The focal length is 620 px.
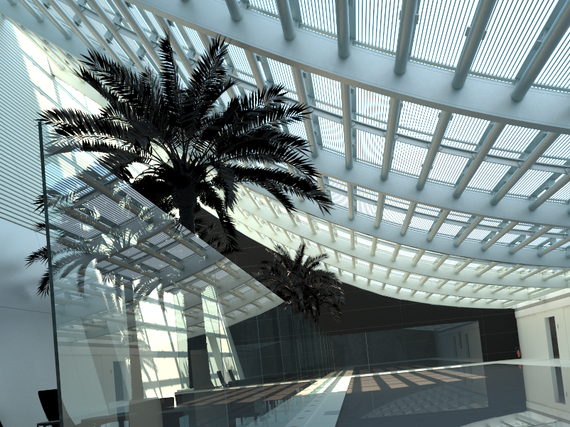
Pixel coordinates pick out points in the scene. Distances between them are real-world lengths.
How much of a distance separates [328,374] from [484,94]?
22113 millimetres

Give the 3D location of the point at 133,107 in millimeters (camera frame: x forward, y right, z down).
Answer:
(9708, -2259, -1543)

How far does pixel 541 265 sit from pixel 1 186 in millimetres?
17204

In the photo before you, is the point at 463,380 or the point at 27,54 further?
the point at 27,54

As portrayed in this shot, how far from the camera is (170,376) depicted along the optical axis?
5.01 meters

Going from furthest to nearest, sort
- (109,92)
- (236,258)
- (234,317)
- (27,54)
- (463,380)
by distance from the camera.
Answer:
(236,258)
(27,54)
(463,380)
(109,92)
(234,317)

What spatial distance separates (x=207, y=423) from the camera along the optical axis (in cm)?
591

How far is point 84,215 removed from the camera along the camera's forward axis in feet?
12.6

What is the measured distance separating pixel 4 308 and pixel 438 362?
28.8 m

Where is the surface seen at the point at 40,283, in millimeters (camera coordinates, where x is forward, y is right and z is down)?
(17052, -6698, 1932)

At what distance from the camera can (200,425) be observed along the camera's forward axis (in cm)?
565

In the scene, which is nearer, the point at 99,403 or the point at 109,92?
the point at 99,403

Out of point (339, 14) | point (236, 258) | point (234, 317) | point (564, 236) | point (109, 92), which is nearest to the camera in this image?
point (234, 317)

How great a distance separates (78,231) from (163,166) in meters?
7.17

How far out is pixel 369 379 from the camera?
30.3m

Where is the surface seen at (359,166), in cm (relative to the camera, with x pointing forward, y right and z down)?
(1654, 196, -119)

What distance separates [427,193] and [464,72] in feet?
21.9

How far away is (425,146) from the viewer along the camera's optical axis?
1345 cm

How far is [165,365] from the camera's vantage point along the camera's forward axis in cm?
491

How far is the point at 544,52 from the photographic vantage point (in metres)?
8.65

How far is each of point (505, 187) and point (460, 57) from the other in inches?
228

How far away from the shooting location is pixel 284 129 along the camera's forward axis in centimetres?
1696

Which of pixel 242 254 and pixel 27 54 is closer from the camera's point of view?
pixel 27 54
